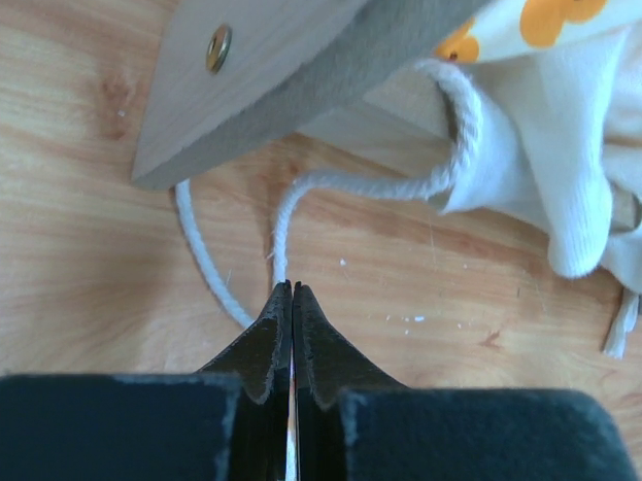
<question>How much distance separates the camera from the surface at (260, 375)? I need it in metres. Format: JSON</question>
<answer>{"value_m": 0.076}</answer>
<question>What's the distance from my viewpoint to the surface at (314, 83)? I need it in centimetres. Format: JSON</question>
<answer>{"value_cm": 7.8}</answer>
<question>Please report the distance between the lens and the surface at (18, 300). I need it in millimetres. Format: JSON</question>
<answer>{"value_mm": 164}</answer>
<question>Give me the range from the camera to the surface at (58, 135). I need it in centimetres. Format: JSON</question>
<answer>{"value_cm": 17.2}</answer>
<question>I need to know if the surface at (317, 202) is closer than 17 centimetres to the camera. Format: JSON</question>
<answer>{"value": false}</answer>
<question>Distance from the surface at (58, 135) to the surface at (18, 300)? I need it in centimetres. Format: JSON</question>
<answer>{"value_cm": 6.7}</answer>
